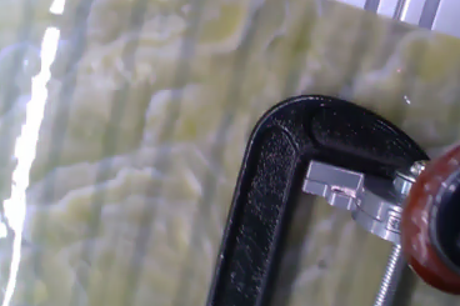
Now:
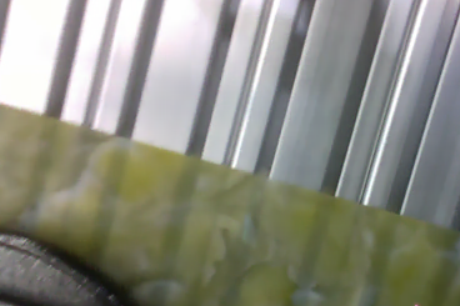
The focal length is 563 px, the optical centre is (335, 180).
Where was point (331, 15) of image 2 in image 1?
out of view
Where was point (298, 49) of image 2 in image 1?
out of view
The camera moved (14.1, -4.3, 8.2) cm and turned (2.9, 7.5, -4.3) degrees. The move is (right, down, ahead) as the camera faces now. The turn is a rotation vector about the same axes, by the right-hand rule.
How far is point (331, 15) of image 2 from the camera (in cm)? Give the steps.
In image 1: out of view, so can't triangulate
Depth ≈ 30.8 cm
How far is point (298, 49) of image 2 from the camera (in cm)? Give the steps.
In image 1: out of view, so can't triangulate
Depth ≈ 30.9 cm
